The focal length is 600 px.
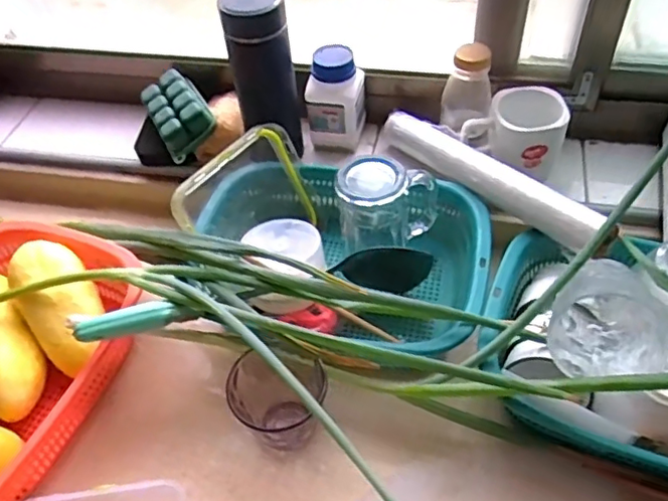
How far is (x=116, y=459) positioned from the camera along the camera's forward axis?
58.8cm

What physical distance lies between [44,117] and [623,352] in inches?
33.67

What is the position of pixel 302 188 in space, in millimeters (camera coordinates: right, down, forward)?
(-38, -74, 720)

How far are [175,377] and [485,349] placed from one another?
1.042 ft

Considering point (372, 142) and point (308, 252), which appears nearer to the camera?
point (308, 252)

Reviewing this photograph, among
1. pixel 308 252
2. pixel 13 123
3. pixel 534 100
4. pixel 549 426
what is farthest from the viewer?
pixel 13 123

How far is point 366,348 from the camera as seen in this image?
53.0 centimetres

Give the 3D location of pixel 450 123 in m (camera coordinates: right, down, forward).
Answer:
(0.139, -0.152, 0.722)

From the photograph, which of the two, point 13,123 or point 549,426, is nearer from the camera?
point 549,426

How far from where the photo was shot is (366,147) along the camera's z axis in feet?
2.573

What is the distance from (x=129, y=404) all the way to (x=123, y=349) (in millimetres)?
58

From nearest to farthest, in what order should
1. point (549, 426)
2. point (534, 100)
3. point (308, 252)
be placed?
point (549, 426) < point (308, 252) < point (534, 100)

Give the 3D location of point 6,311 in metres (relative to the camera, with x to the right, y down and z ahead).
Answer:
(-0.339, 0.063, 0.626)

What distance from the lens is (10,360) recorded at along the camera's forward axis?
1.943 feet

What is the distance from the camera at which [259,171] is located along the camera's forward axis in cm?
71.5

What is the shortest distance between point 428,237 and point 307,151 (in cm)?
20.4

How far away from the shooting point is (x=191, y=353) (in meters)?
0.636

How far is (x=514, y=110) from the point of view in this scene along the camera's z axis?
0.704 metres

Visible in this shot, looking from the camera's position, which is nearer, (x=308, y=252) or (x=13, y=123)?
(x=308, y=252)

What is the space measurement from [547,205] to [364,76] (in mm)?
287

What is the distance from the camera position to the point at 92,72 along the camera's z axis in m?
0.991

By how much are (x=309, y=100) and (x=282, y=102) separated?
3.6cm

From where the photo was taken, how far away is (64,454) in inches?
23.48
